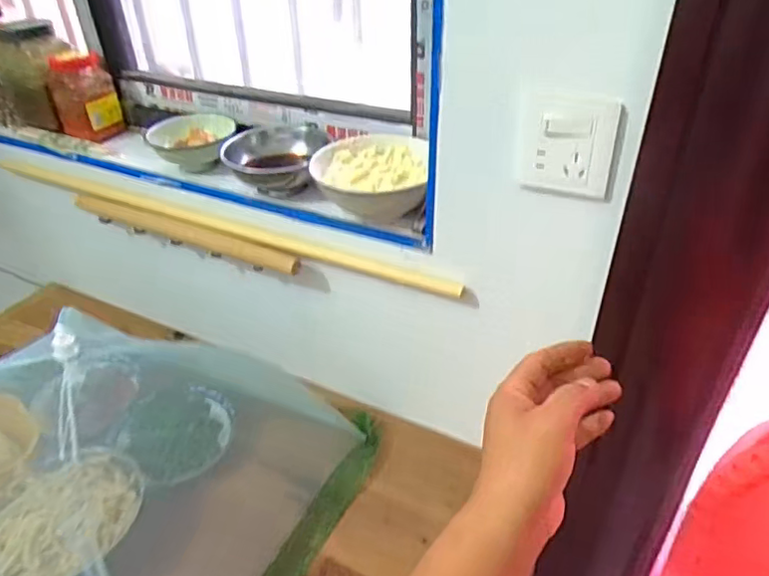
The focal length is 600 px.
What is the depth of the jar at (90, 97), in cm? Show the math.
Edges: (71, 51), (98, 143)
Real size ≈ 16.0 cm
Size in pixels = √((98 − 71)² + (143 − 51)²) = 96 px
Distance = focal length × real size ÷ size in pixels = 600 × 16.0 ÷ 96 = 100.0 cm
